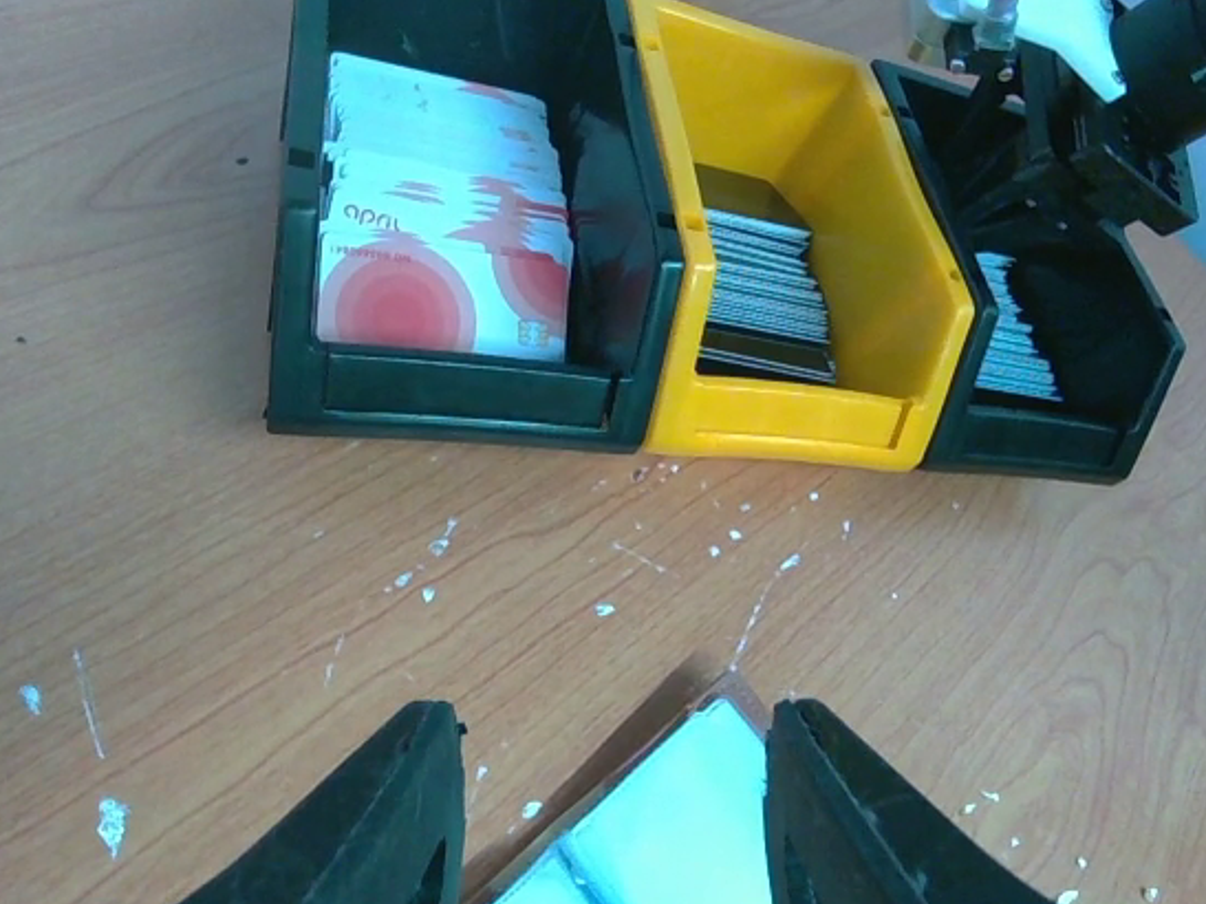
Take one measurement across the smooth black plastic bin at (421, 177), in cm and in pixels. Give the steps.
True span ≈ 12.0 cm
Endpoints: (284, 169), (667, 192)
Span in pixels = √((667 - 284)² + (192 - 169)²) = 384 px
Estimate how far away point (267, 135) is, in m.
0.335
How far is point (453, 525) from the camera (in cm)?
28.5
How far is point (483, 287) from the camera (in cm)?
30.3
